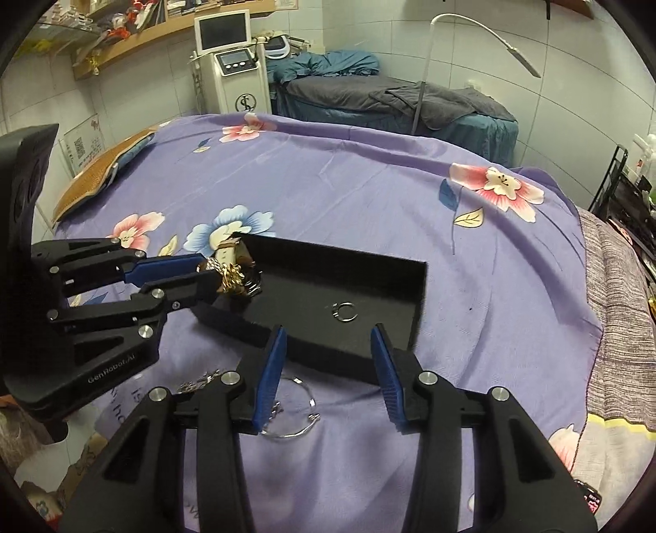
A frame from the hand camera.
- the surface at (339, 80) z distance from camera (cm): 128.0
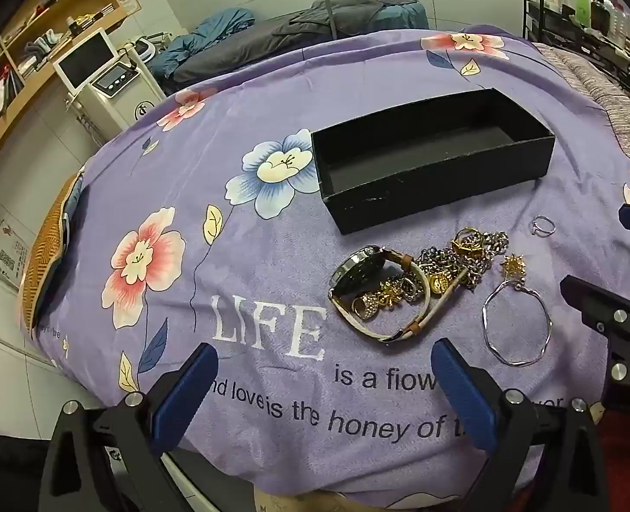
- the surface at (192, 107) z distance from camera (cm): 50.9
